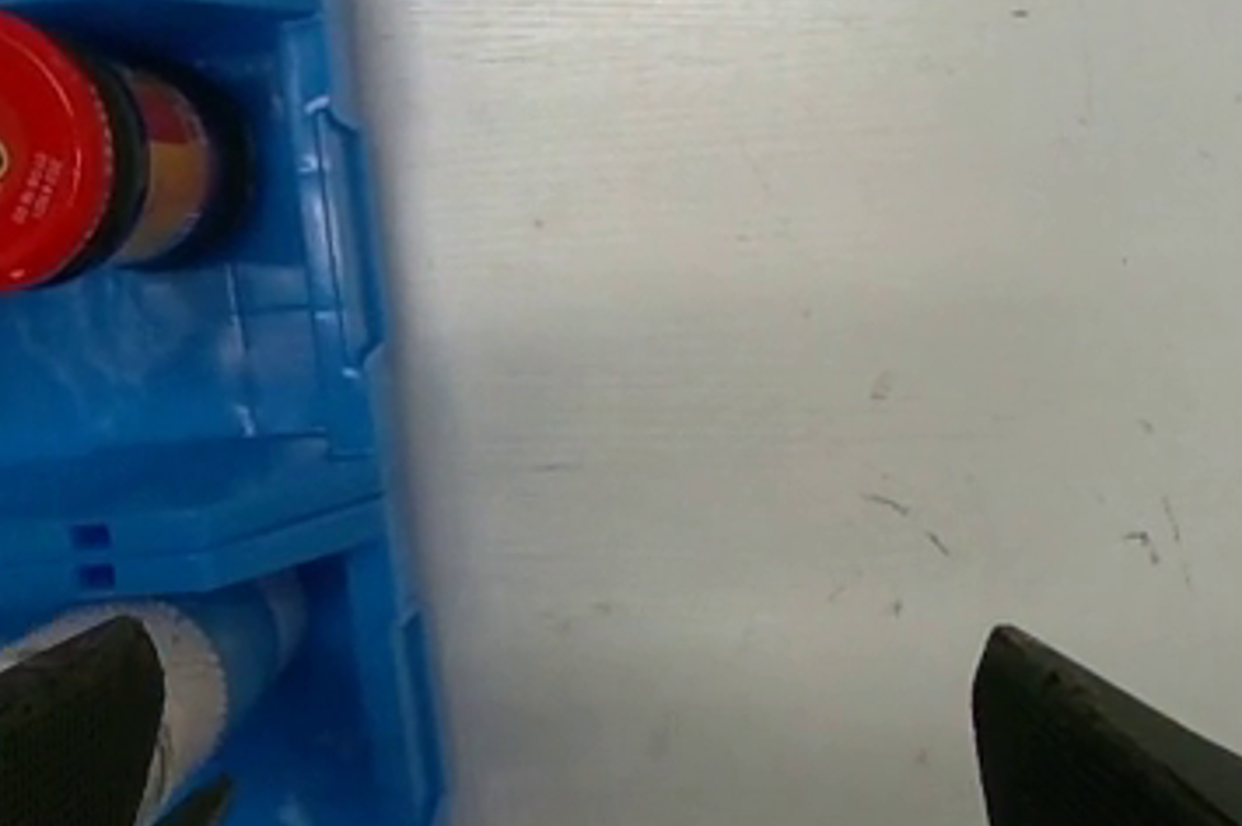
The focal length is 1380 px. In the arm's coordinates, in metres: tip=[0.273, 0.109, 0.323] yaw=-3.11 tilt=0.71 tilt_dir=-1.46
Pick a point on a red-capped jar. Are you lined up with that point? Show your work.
Red-capped jar: pixel (1, 162)
Spot straight below the gripper: (665, 379)
Gap right in the picture ≈ -0.150 m
Gap up in the picture ≈ 0.062 m
Picture right, in the arm's axes = (cos(yaw), sin(yaw)) = (cos(-3.11), sin(-3.11)) = (-1.000, -0.032)
Picture up, in the arm's axes = (-sin(yaw), cos(yaw)) = (0.032, -1.000)
Move = gap right · picture right + gap up · picture up = -0.150 · (-1.000, -0.032) + 0.062 · (0.032, -1.000) = (0.152, -0.057) m
New position = tip + move = (0.273, 0.109) + (0.152, -0.057) = (0.425, 0.052) m
Distance to move = √(0.152² + (-0.057)²) = 0.162 m
Lined up (within 0.02 m)? 0.162 ≥ 0.02, so no
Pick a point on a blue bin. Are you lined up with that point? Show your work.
Blue bin: pixel (110, 435)
Spot straight below the gripper: (665, 379)
Gap right in the picture ≈ -0.190 m
Gap up in the picture ≈ -0.021 m
Picture right, in the arm's axes = (cos(yaw), sin(yaw)) = (cos(-3.11), sin(-3.11)) = (-1.000, -0.032)
Picture up, in the arm's axes = (-sin(yaw), cos(yaw)) = (0.032, -1.000)
Move = gap right · picture right + gap up · picture up = -0.190 · (-1.000, -0.032) + (-0.021) · (0.032, -1.000) = (0.189, 0.027) m
New position = tip + move = (0.273, 0.109) + (0.189, 0.027) = (0.462, 0.136) m
Distance to move = √(0.189² + 0.027²) = 0.191 m
Lined up (within 0.02 m)? 0.191 ≥ 0.02, so no
